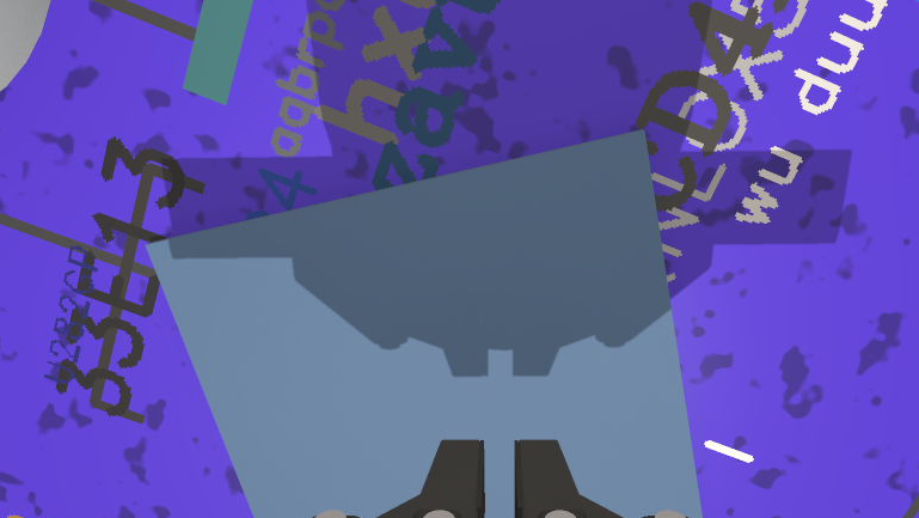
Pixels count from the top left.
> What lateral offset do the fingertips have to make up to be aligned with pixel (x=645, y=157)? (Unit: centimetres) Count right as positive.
+2.9
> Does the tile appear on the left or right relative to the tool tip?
left
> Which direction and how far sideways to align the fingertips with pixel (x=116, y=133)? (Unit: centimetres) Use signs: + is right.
-7.8
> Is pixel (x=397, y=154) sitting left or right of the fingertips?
left
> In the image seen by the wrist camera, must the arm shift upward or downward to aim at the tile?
up
